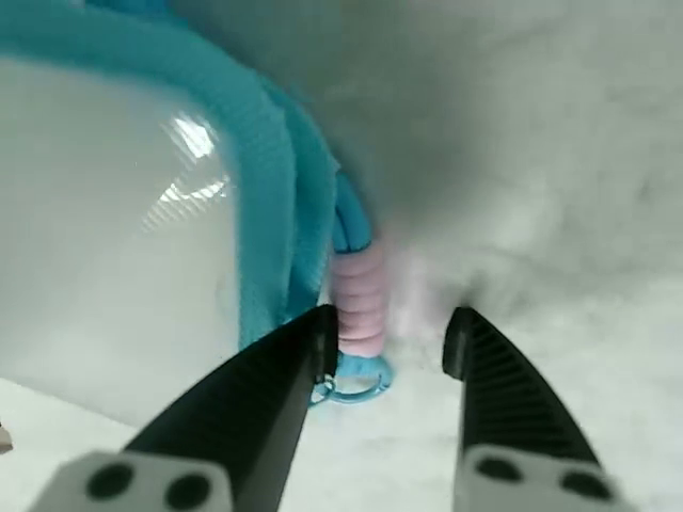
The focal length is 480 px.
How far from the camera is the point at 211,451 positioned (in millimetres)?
85
